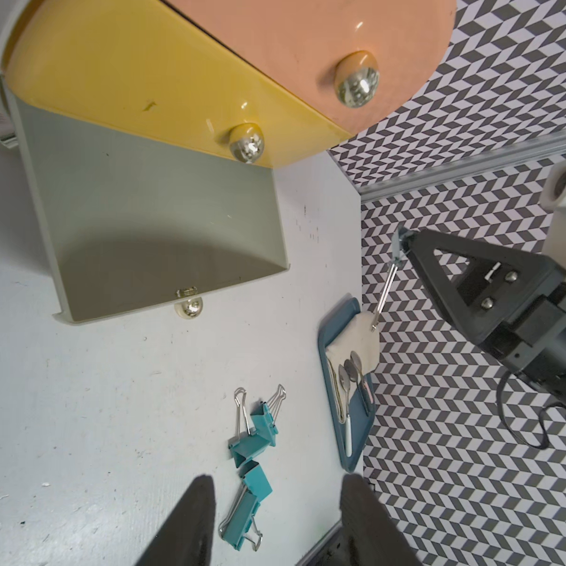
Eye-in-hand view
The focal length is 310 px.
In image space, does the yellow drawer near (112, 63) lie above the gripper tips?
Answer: Yes.
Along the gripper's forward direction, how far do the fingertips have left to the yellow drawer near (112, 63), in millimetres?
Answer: Roughly 93 mm.
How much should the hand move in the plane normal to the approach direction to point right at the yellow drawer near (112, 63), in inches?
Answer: It's 2.4 in to the left and 4.4 in up.
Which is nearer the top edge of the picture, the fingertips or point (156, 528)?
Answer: The fingertips are nearer the top of the picture than point (156, 528).
